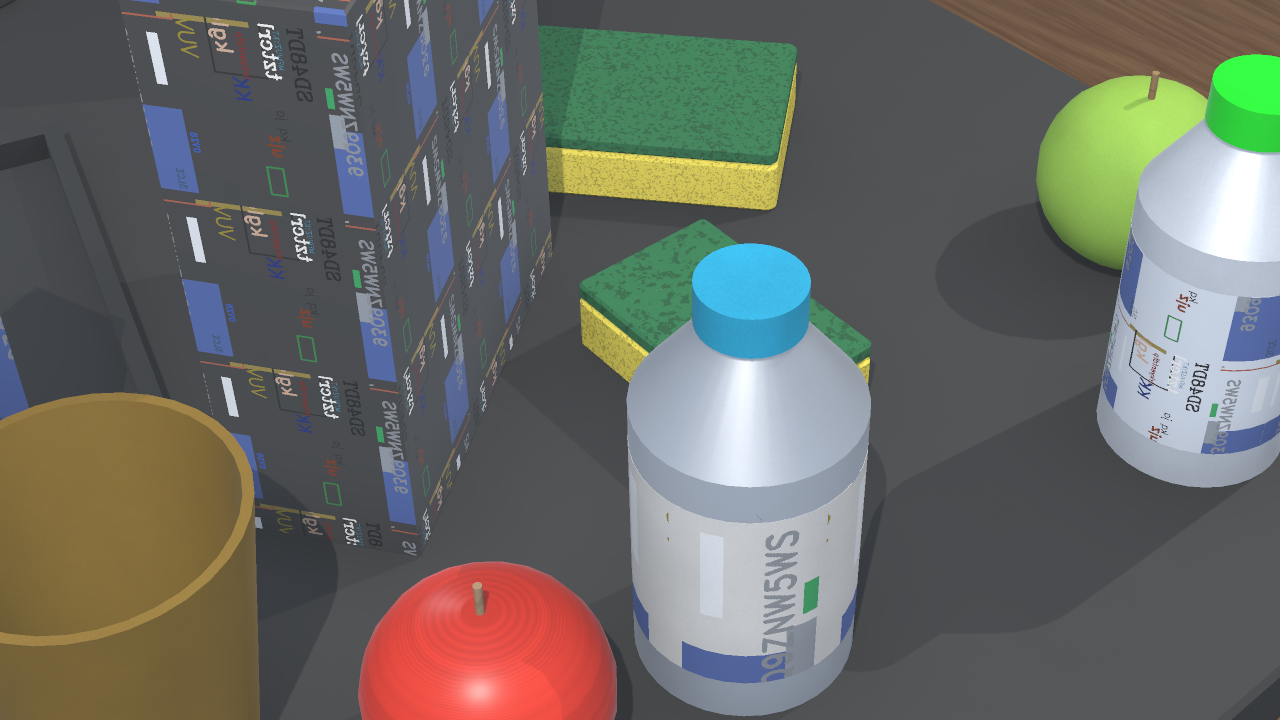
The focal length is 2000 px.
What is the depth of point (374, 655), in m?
0.525
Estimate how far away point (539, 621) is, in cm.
51.9
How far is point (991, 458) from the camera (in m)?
0.647
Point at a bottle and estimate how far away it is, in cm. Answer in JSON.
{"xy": [746, 492], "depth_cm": 51.1}
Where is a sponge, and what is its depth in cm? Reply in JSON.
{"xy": [666, 116], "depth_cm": 74.3}
